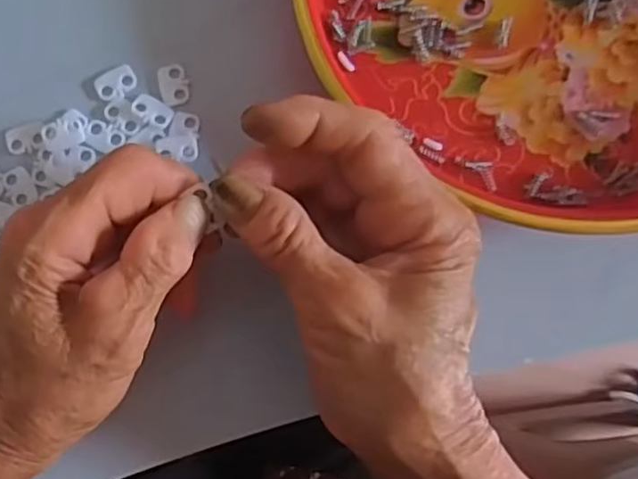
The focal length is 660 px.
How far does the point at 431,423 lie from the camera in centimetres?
21.5

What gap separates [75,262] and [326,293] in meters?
0.080

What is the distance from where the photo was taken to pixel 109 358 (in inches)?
7.57

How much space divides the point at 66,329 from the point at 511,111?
8.18 inches

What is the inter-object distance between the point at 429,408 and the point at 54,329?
0.118 meters

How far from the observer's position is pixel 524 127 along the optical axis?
1.001 feet

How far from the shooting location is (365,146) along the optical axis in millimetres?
223

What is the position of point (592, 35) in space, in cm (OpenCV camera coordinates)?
(10.8, -8.4, 31.8)

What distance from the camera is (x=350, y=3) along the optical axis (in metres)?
0.303

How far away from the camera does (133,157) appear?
21.0 cm

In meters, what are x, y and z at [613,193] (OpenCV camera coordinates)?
(0.113, -0.017, 0.304)

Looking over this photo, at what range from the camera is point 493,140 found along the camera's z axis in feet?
0.994

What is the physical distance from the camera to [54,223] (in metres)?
0.194

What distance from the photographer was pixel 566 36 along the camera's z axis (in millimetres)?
316

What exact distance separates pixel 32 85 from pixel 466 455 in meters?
0.229

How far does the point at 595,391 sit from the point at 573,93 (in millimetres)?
829

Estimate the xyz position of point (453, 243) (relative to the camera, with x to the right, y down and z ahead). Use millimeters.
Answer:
(40, 2, 230)
